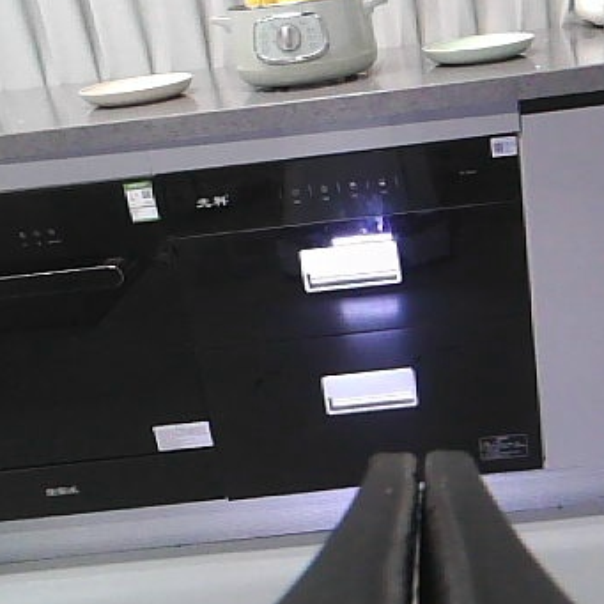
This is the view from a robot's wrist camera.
From what you can see, is the pot @ (312, 41) too wide to fit between fingers opened to 6 centimeters? (yes/no) -> yes
Moving the white plate @ (121, 87) horizontally to reach the pot @ (312, 41): right or left? -> right
